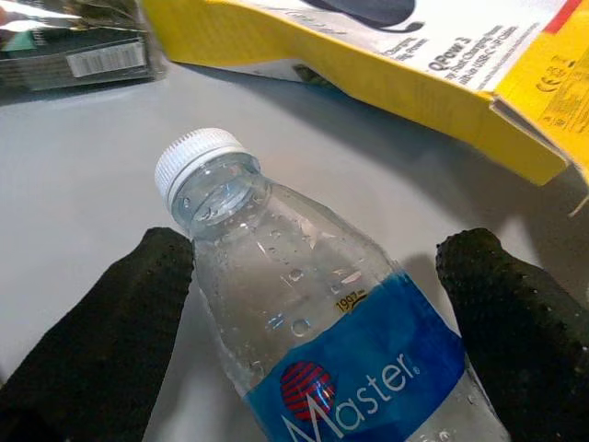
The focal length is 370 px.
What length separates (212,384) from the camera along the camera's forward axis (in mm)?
101

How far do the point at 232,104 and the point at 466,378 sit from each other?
13.3 cm

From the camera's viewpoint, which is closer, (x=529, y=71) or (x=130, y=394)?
(x=130, y=394)

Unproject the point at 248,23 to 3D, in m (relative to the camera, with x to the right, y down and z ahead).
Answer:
(-0.018, -0.071, 0.137)

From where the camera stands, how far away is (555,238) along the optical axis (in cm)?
13.3

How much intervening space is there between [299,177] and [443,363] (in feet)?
0.28

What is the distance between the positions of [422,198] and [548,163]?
46 millimetres

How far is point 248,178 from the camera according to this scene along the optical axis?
10.1cm

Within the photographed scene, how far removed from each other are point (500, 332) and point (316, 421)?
40 millimetres

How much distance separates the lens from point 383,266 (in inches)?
3.43

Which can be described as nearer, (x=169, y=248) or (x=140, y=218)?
(x=169, y=248)

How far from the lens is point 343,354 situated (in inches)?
2.89

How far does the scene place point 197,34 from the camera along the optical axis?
6.02 inches

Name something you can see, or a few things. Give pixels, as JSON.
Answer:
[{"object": "clear plastic bottle", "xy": [322, 313]}]

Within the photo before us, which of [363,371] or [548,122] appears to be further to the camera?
[548,122]

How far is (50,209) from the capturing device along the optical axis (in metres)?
0.13

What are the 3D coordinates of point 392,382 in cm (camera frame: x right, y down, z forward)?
(1.9, 3.2, 7.2)

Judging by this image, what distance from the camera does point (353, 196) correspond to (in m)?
0.14
